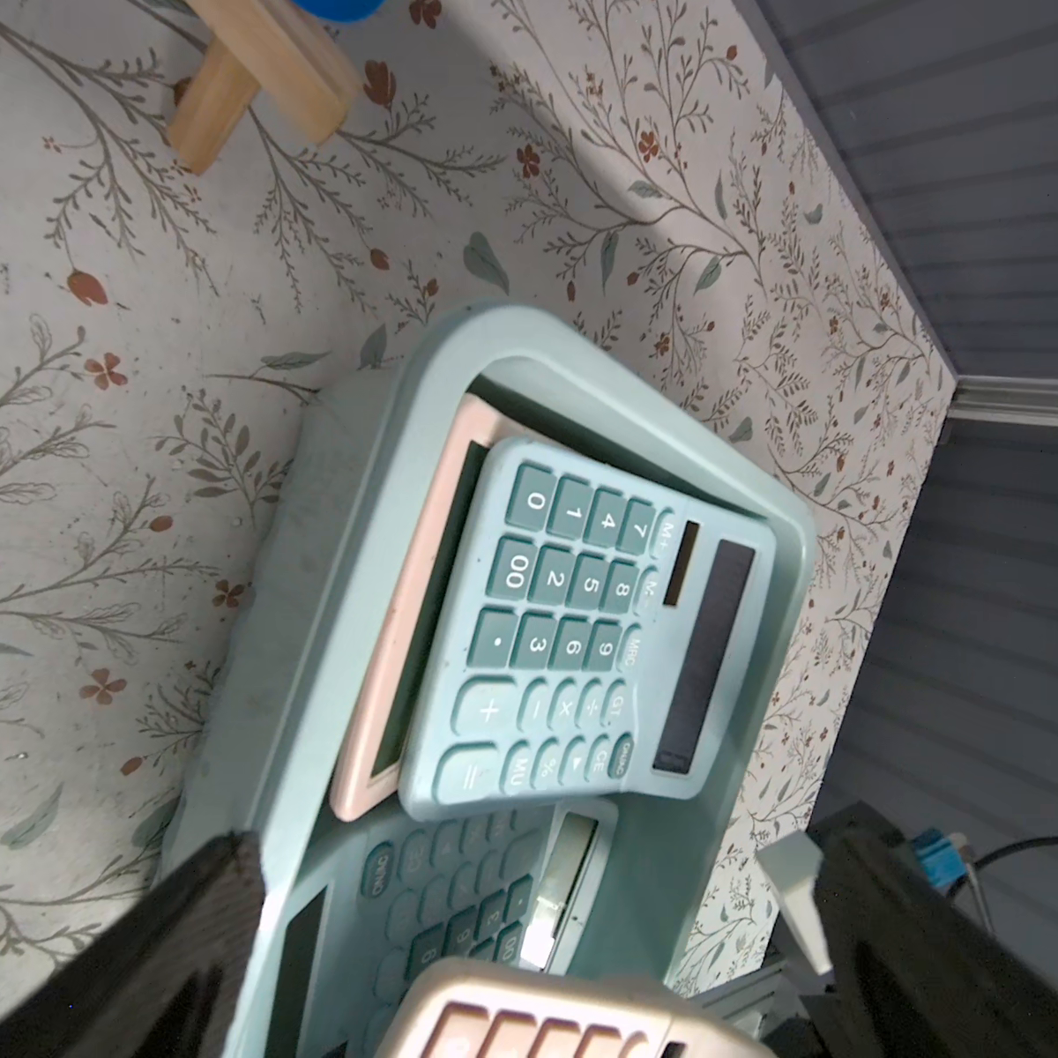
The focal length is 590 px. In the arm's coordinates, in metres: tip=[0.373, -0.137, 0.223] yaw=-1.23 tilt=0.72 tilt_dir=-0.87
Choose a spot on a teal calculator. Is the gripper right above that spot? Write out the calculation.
Teal calculator: at (565, 632)
Where the gripper would land: (223, 563)
Error right in the picture ≈ 0.079 m
Error up in the picture ≈ -0.009 m
Picture right, in the arm's axes = (cos(yaw), sin(yaw)) = (cos(-1.23), sin(-1.23)) = (0.334, -0.942)
Picture up, in the arm's axes = (-sin(yaw), cos(yaw)) = (0.942, 0.334)
Move = error right * picture right + error up * picture up = 0.079 * (0.334, -0.942) + (-0.009) * (0.942, 0.334) = (0.018, -0.077) m
Target = tip + move = (0.373, -0.137) + (0.018, -0.077) = (0.391, -0.214) m
Length of the move = sqrt(0.018^2 + (-0.077)^2) = 0.079 m
Lined up (within 0.02 m)? 0.079 >= 0.02, so no
